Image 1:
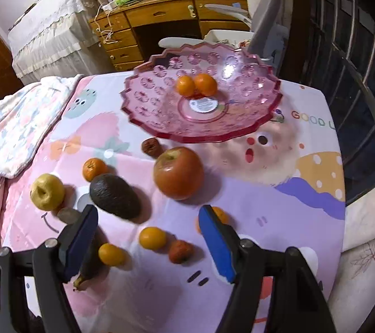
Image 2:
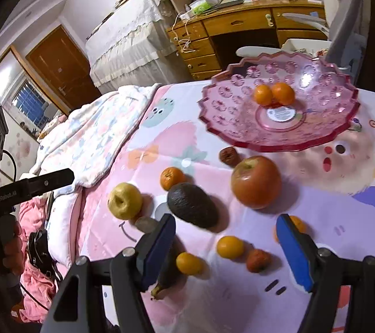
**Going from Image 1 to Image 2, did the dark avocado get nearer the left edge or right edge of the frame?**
Right edge.

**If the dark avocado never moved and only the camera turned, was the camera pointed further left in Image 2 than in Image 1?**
Yes.

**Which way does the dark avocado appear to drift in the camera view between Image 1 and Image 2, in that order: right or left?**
Right.

